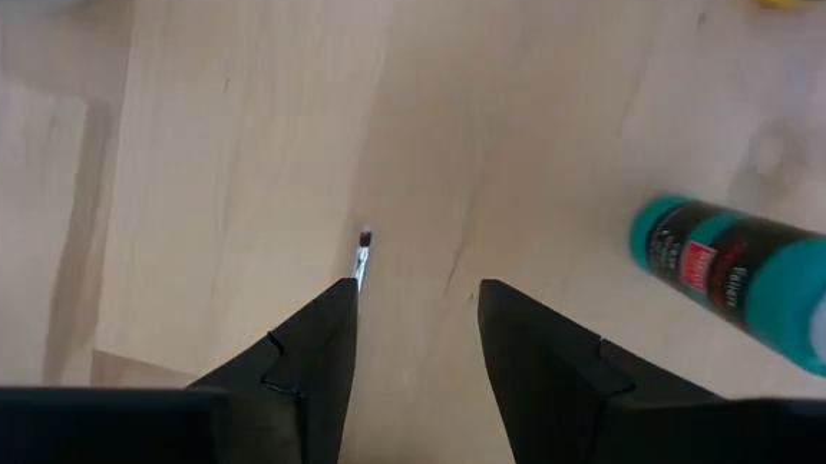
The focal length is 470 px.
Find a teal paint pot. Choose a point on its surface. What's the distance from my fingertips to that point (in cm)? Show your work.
Where the fingertips would meet: at (417, 299), depth ≈ 11.0 cm
Teal paint pot: at (730, 278), depth ≈ 13.1 cm
Ahead = object depth - fingertip depth = 13.1 - 11.0 = 2.1 cm
Right of the fingertips ≈ 9.2 cm
Down from the fingertips ≈ -0.2 cm
Distance = √(ahead² + right² + down²) = √(2.1² + 9.2² + (-0.2)²) = 9.4 cm
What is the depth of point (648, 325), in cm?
19.3
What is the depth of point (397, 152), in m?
0.179
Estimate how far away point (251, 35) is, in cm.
17.1
